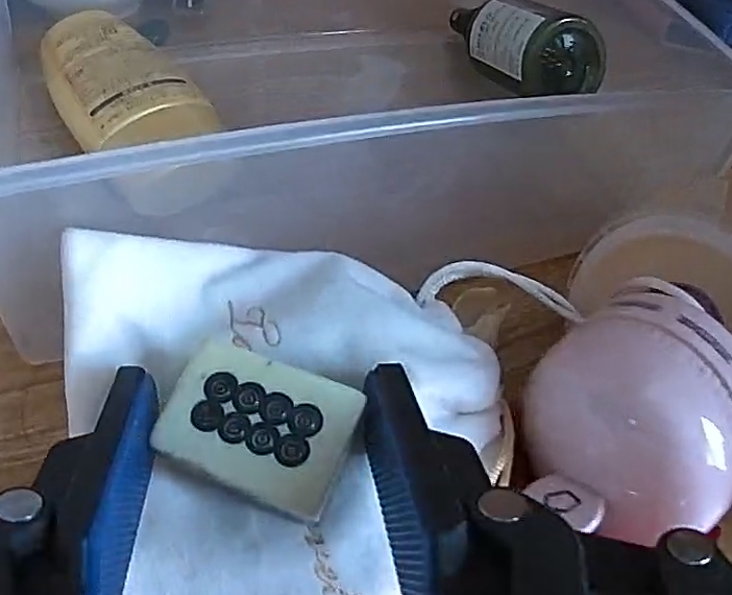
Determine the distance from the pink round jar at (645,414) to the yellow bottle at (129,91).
around 17.9 cm
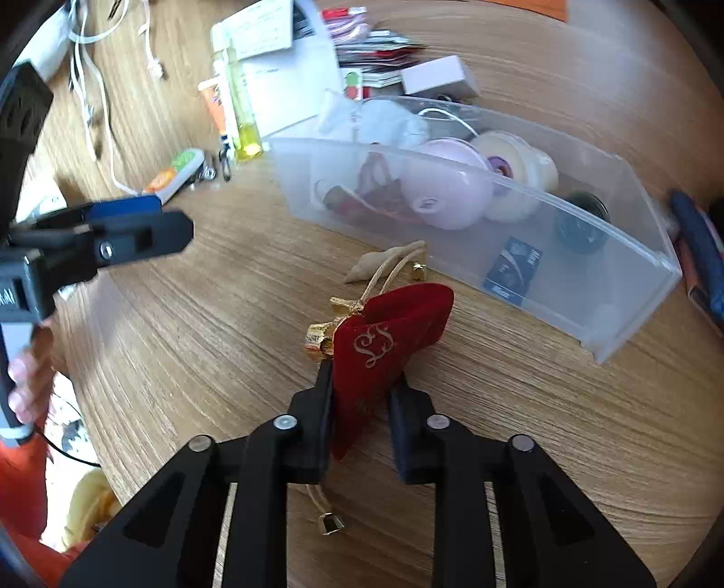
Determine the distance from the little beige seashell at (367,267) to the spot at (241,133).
around 29.7 cm
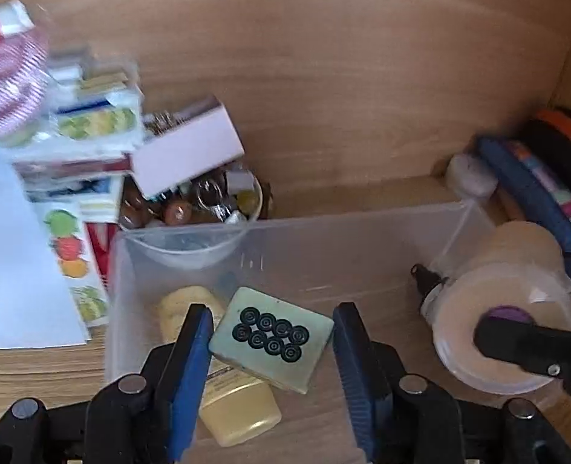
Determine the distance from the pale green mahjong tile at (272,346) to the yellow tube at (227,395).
around 10.3 cm
